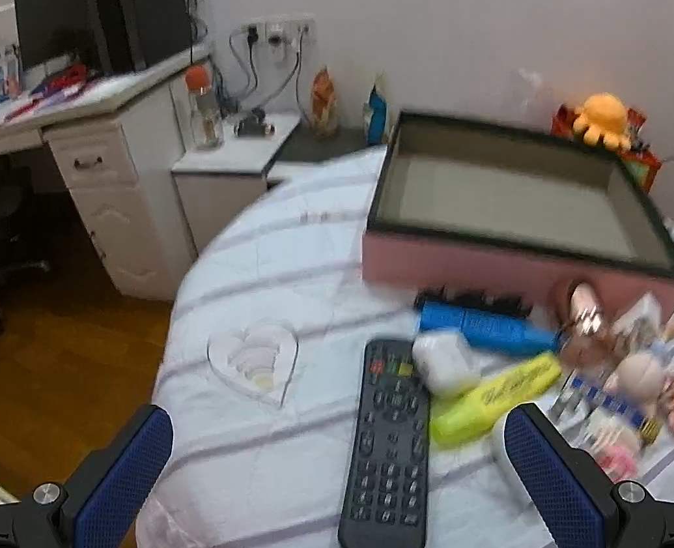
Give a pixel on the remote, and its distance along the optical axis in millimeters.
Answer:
(387, 449), 203 millimeters

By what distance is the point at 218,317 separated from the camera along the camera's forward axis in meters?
0.290

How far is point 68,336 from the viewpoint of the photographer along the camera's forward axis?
1.196m

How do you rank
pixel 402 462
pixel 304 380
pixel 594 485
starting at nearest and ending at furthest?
pixel 594 485 → pixel 402 462 → pixel 304 380

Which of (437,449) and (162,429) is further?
(437,449)

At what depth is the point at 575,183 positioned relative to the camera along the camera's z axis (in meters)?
0.424

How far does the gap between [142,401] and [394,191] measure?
976 mm

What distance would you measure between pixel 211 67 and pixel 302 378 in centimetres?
128.1

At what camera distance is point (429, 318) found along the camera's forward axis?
27.3 centimetres

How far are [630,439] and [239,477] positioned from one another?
234 mm

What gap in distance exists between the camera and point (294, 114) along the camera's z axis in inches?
50.98

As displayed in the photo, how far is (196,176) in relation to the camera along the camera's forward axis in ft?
3.547

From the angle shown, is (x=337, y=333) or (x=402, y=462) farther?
(x=337, y=333)

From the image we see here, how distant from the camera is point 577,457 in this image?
7.4 centimetres

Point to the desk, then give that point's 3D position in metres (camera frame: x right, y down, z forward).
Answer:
[241,521], at (-0.052, 0.134, 0.184)

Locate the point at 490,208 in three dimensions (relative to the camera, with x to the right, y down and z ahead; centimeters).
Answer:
(15.5, -6.7, 38.2)

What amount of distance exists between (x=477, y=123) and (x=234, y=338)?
359 mm

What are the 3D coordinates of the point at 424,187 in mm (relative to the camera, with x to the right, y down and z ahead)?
(92, -91, 411)

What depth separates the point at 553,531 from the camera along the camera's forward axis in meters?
0.069
